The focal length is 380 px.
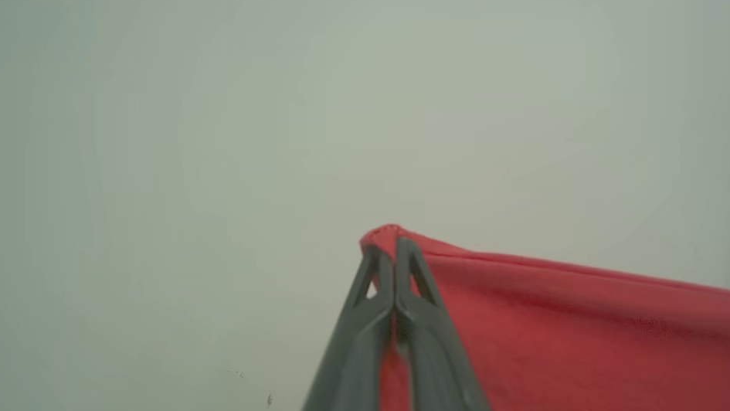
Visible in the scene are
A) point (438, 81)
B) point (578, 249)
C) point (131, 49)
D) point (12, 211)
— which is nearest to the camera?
point (12, 211)

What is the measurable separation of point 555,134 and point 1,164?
0.489 meters

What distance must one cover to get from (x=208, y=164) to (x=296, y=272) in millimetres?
111

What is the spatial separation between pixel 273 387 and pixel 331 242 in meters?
0.133

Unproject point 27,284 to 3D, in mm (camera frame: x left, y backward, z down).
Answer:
(239, -257, 56)

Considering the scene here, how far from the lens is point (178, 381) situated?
11.09 inches

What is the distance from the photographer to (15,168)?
0.263 meters

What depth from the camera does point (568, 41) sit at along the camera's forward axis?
425 millimetres

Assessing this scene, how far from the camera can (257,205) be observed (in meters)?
0.311

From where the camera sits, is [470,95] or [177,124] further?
[470,95]

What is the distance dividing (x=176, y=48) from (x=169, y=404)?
0.281 metres

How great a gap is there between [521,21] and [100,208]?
44.2cm

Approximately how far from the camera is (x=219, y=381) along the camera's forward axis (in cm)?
29.1

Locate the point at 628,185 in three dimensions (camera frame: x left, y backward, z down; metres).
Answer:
(-0.322, -0.440, -0.025)

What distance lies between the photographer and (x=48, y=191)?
0.880ft

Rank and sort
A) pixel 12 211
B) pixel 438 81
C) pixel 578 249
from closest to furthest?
pixel 12 211 < pixel 438 81 < pixel 578 249

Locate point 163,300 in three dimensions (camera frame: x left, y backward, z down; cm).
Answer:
(15.5, -28.3, 7.3)

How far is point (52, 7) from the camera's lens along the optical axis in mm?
280

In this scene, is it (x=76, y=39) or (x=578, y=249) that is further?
(x=578, y=249)

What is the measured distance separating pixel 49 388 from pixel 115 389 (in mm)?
44

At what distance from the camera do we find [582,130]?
415 mm

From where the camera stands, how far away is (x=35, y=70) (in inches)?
10.77

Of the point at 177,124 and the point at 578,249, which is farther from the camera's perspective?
the point at 578,249
